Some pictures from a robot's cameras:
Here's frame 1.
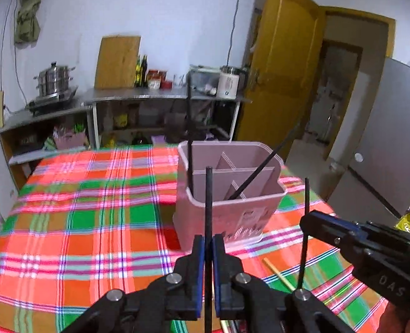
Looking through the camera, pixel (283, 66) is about 146 centimetres away.
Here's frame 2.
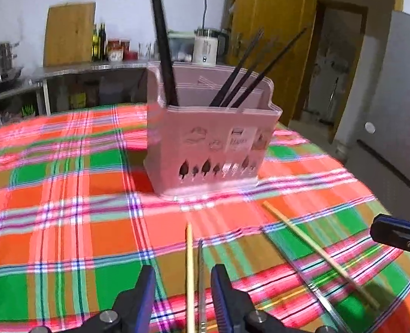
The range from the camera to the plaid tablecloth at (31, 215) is 20 centimetres.
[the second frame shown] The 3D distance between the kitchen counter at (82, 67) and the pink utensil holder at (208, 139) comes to 118 centimetres.
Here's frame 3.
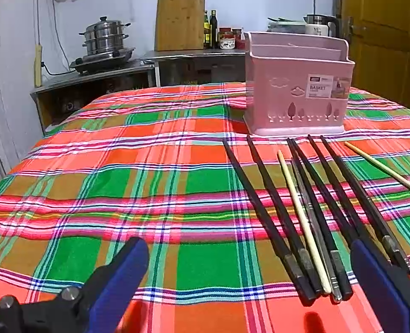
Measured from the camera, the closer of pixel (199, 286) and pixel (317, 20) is pixel (199, 286).
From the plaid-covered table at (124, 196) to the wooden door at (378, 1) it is 191 centimetres.
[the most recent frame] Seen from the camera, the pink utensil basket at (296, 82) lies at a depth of 31 centimetres.
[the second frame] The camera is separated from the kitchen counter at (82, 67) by 107 centimetres.
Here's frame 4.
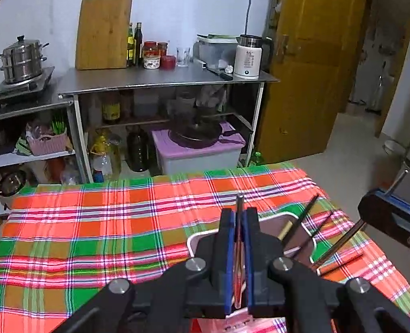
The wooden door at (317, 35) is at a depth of 137 centimetres.
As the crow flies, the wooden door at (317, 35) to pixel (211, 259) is 173 centimetres.
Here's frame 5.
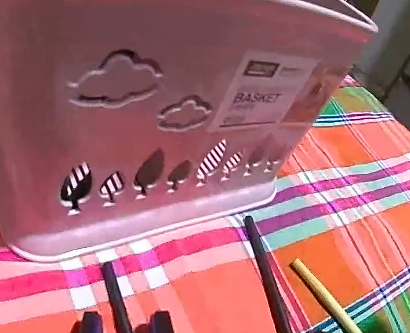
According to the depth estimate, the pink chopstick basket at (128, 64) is 9 centimetres from the camera.
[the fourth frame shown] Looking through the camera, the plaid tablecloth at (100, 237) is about 42 centimetres away.
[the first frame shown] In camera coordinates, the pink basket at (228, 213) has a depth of 24 centimetres.
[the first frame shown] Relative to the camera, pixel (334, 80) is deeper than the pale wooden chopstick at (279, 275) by 258 centimetres.
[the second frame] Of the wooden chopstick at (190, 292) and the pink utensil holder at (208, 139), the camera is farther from the pink utensil holder.
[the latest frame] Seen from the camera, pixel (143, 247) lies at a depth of 15 centimetres.
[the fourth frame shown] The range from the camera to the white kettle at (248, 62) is 122 centimetres.
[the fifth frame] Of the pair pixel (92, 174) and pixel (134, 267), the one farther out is pixel (134, 267).
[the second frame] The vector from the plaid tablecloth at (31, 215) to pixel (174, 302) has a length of 18 centimetres.
